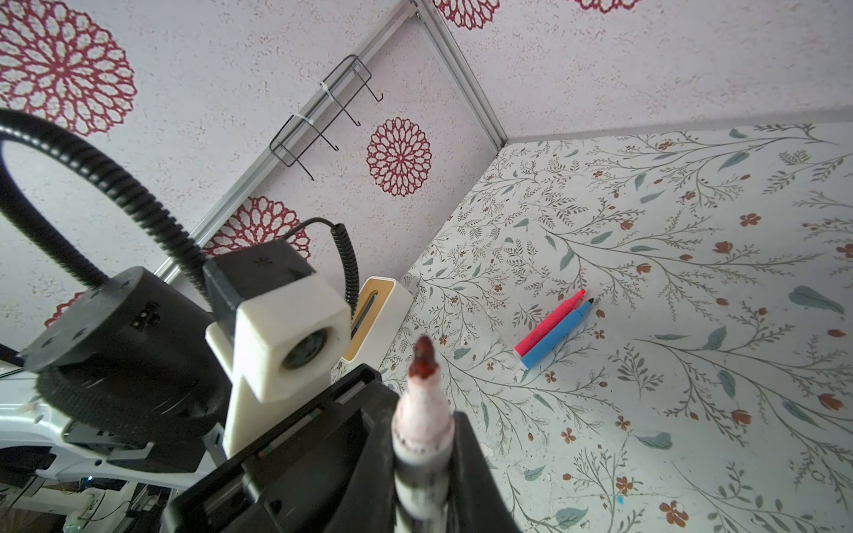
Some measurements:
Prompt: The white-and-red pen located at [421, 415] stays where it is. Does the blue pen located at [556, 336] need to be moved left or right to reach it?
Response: left

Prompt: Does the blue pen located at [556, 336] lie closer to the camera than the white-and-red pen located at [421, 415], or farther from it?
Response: farther

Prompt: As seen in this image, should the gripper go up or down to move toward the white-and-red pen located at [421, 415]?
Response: up

